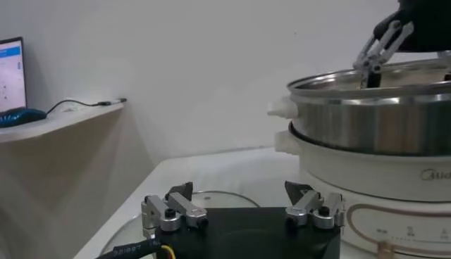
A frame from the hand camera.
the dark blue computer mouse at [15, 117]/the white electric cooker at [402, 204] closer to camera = the white electric cooker
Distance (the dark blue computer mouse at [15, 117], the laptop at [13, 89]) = 12 inches
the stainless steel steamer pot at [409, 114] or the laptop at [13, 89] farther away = the laptop
